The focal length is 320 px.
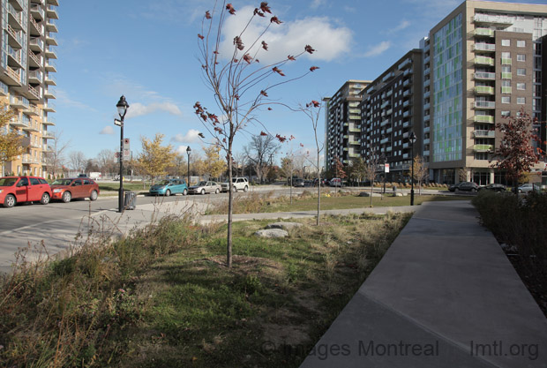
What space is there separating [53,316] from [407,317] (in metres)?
3.70

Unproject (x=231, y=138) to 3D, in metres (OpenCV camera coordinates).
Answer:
(-0.69, -0.76, 5.32)

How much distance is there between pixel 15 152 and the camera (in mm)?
25078

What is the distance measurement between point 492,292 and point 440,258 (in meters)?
1.77

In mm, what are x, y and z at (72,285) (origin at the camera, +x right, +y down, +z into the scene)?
(-2204, 1114, 3547)

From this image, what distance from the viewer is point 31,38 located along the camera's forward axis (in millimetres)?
49312

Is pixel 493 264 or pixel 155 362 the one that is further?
pixel 493 264

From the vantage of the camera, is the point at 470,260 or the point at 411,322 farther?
the point at 470,260

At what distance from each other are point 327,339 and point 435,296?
186 cm

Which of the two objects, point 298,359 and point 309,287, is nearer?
point 298,359

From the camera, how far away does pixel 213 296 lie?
13.4 ft

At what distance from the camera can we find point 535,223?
5.80 meters

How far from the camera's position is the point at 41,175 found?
185 feet

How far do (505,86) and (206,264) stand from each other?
73.4 meters

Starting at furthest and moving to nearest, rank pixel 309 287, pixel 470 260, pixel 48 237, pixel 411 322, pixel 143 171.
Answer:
pixel 143 171 > pixel 48 237 > pixel 470 260 > pixel 309 287 > pixel 411 322

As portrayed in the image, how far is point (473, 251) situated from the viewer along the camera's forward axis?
641cm

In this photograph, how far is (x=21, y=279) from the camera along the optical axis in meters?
3.86

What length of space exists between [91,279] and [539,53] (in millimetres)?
85541

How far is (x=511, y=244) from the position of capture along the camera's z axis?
6551 millimetres

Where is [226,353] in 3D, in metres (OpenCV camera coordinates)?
(-0.42, 1.51, 2.89)

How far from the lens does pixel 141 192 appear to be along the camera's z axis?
3553 cm

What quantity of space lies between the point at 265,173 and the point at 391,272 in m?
66.1

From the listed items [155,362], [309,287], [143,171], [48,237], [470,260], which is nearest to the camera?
[155,362]
